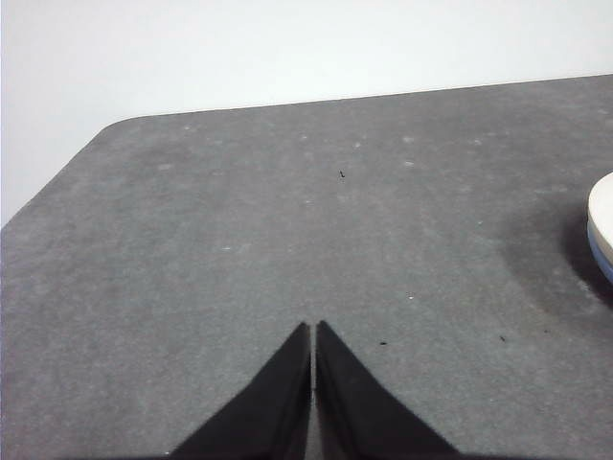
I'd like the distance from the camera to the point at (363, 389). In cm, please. 8.5 cm
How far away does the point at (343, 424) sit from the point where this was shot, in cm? 7.6 cm
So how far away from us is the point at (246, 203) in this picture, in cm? 44.0 cm
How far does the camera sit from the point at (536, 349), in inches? 10.3 in
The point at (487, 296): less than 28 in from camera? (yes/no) yes
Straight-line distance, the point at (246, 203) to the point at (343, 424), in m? 0.376 m
